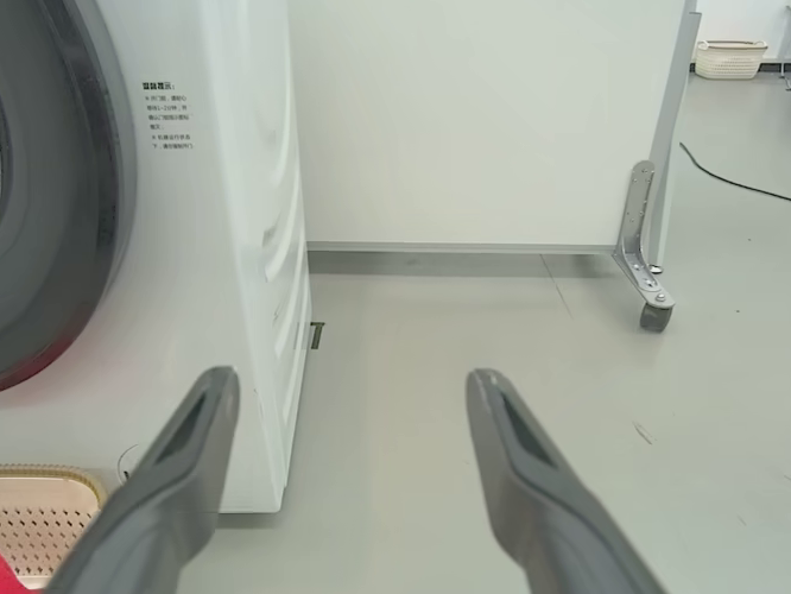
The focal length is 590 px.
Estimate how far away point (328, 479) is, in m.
0.699
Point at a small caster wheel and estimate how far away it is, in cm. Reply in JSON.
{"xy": [653, 316], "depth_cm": 91.9}
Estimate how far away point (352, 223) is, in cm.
106.6
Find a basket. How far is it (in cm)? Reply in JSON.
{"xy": [30, 506], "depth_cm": 54.4}
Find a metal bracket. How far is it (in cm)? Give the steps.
Position in the image: (643, 176)
Edges: (629, 178), (646, 303)
Size in pixels = sqrt((646 - 629)^2 + (303 - 178)^2) = 126 px
Real size ≈ 21.4 cm
Distance = focal length * real size / size in pixels = 590 * 21.4 / 126 = 100.2 cm
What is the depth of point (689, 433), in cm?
74.0
